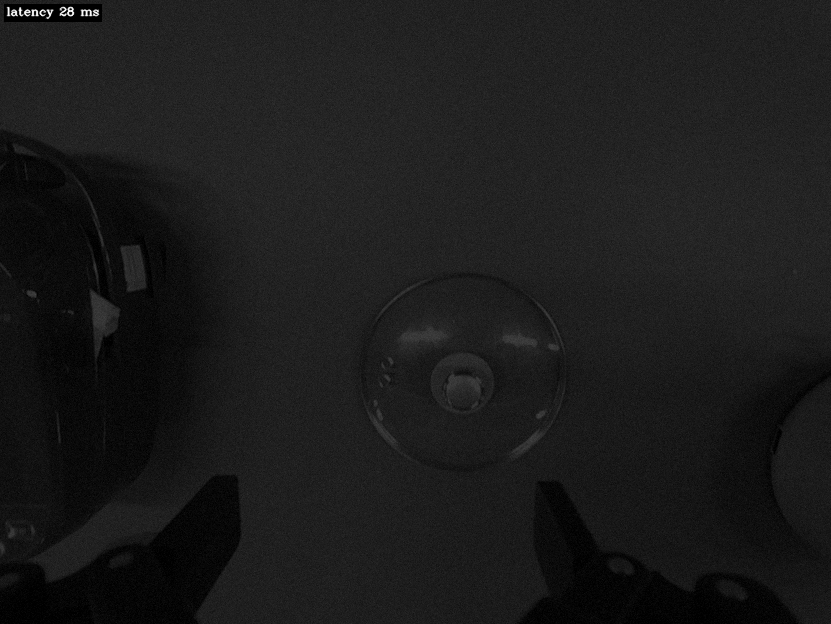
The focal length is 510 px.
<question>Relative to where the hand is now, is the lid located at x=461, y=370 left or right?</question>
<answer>Right</answer>
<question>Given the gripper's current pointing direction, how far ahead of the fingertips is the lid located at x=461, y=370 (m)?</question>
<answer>0.383 meters</answer>
